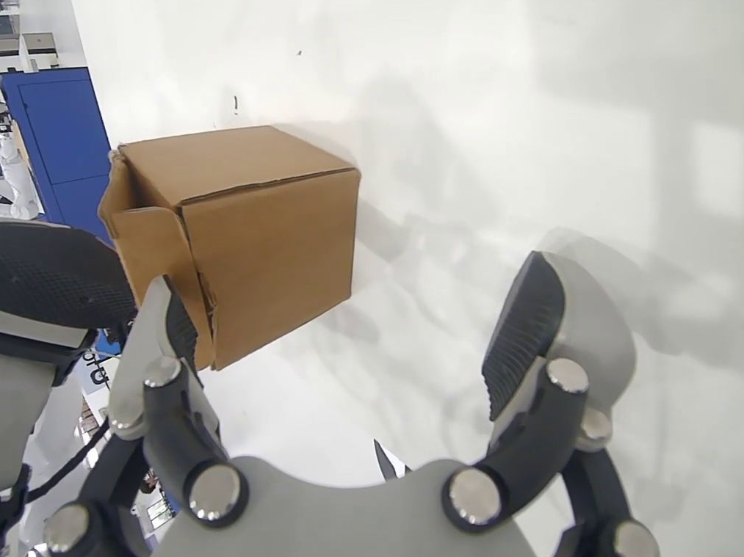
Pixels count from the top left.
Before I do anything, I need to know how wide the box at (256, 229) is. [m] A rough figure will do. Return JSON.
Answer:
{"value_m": 0.10}
